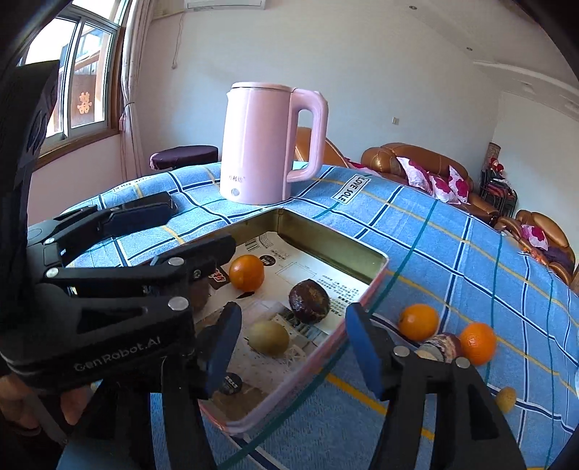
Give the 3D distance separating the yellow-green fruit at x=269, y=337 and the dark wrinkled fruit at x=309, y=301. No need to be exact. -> About 4 centimeters.
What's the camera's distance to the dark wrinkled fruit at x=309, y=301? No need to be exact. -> About 17 centimeters.
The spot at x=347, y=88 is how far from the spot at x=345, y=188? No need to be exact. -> About 224 centimeters.
